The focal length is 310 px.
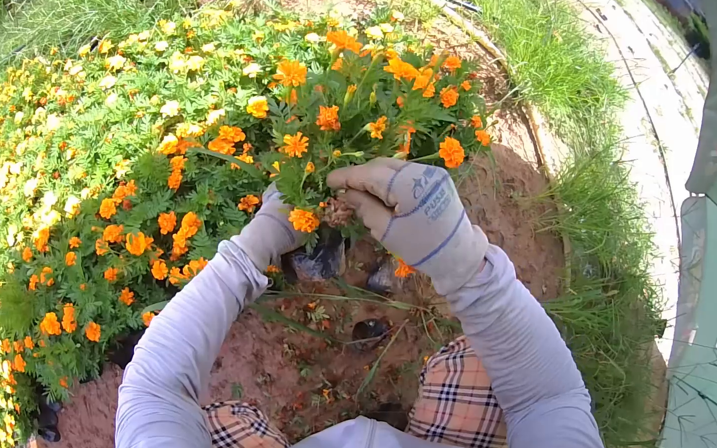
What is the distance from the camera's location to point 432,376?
36.4cm

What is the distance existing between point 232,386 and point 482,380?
0.544 metres

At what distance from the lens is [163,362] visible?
0.230 meters

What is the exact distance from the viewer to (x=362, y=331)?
616 millimetres

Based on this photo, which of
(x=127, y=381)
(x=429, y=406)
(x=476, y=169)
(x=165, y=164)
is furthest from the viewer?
(x=476, y=169)

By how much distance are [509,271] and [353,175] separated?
150 millimetres

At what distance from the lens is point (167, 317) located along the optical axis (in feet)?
0.845

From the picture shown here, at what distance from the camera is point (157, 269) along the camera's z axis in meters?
0.428

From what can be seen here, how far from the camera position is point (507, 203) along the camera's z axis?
80.4 cm

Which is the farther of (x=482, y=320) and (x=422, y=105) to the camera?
(x=422, y=105)

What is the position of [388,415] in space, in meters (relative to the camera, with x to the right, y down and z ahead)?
(0.075, 0.412, 0.573)

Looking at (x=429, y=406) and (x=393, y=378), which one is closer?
(x=429, y=406)

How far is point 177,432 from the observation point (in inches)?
7.26

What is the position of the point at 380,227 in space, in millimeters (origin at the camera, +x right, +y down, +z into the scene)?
(17, 3, 238)

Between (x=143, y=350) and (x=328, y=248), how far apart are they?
24.3 cm

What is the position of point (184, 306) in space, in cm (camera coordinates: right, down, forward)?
(-17.7, 8.1, 26.9)

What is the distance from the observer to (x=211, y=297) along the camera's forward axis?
27.9 centimetres

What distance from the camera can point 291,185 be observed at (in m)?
0.283

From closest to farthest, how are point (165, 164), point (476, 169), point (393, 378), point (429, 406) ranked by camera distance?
1. point (429, 406)
2. point (165, 164)
3. point (393, 378)
4. point (476, 169)

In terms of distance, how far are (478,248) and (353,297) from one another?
1.541 ft

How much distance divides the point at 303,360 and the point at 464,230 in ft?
1.710

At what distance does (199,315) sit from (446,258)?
0.240 meters

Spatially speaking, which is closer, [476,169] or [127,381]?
[127,381]
